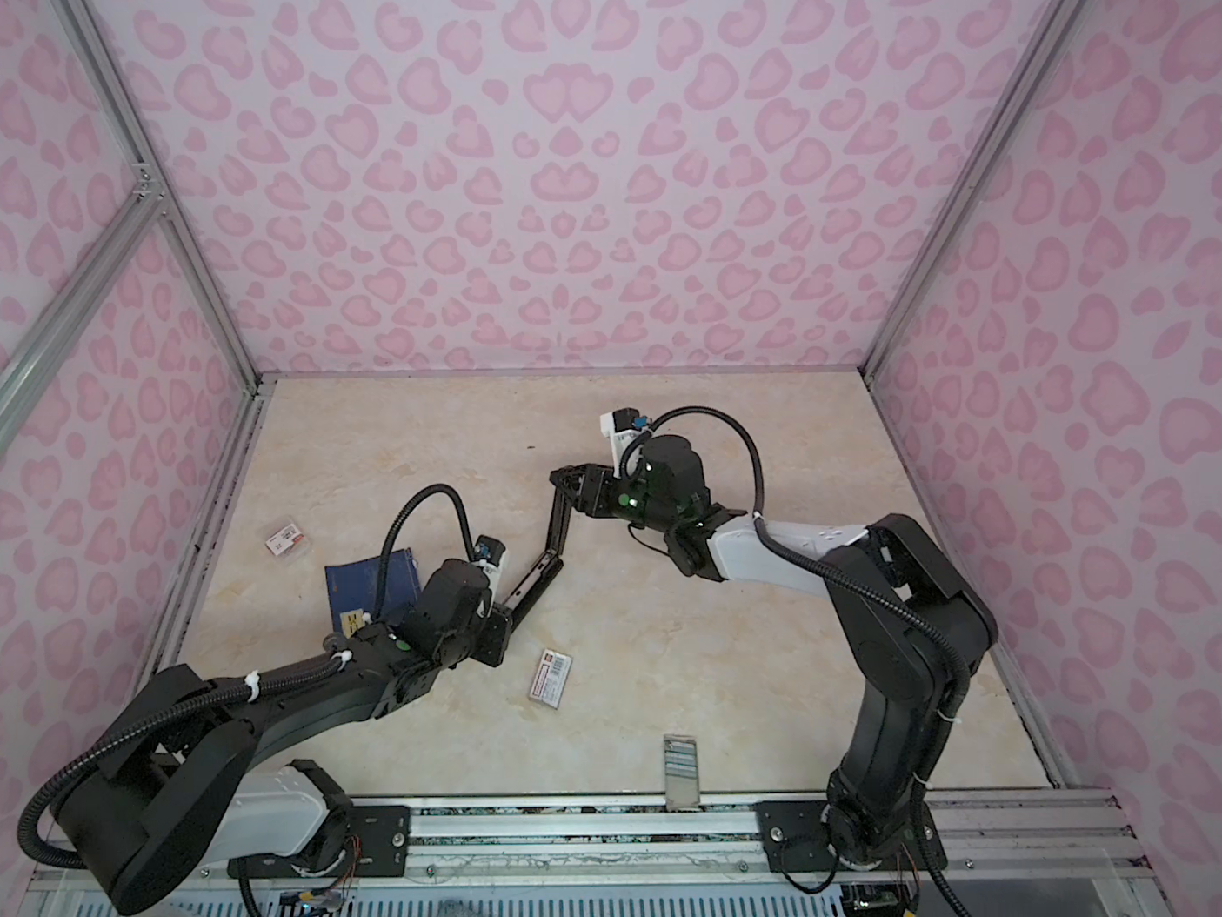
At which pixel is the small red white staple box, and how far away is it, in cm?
(287, 538), 97.2 cm
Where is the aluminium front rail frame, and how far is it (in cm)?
(500, 859), 73.8 cm
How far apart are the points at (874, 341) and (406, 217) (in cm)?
88.0
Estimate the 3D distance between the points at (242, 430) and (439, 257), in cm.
48.6
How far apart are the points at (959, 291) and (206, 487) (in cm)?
128.3
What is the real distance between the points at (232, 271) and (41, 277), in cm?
34.5
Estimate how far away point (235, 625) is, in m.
0.92
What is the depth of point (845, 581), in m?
0.52
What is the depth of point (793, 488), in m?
1.07
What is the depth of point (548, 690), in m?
0.85
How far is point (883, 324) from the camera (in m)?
1.19
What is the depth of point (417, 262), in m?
1.08
